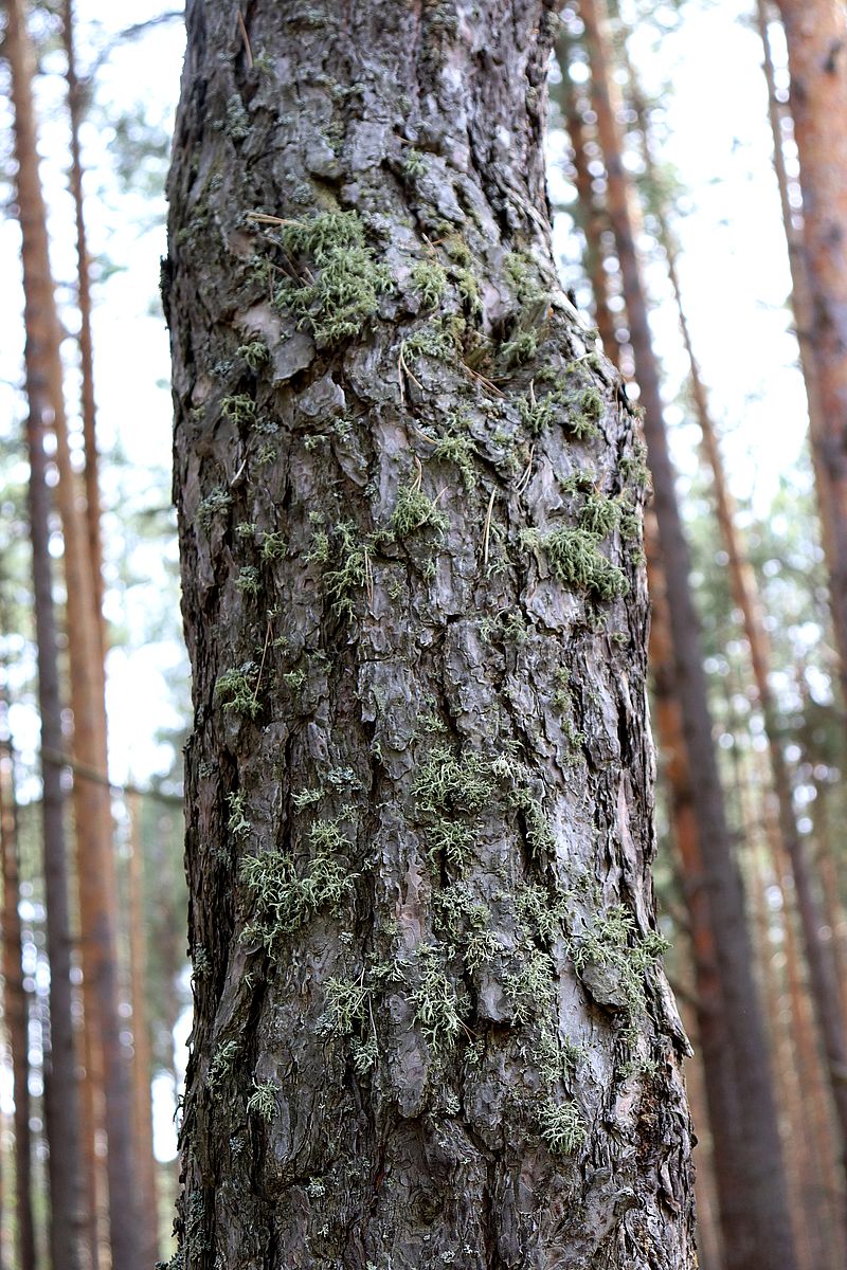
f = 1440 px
Q: How about the grey-green lichen seen at (332, 275), does it exceed 30 mm across?
(A) Yes
(B) No
A: A
Q: How about the bushy lichen clump seen at (617, 957), does it exceed 80 mm across?
(A) No
(B) Yes
A: A
